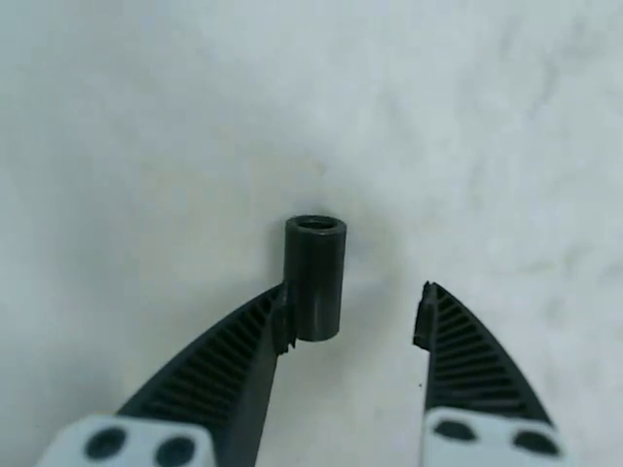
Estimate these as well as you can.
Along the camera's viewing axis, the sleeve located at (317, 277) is 5 inches out.
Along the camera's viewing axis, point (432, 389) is 3 inches out.
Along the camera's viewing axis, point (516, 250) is 5 inches out.
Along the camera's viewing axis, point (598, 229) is 5 inches out.
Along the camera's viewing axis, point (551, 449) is 3 inches out.
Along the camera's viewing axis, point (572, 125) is 5 inches out.
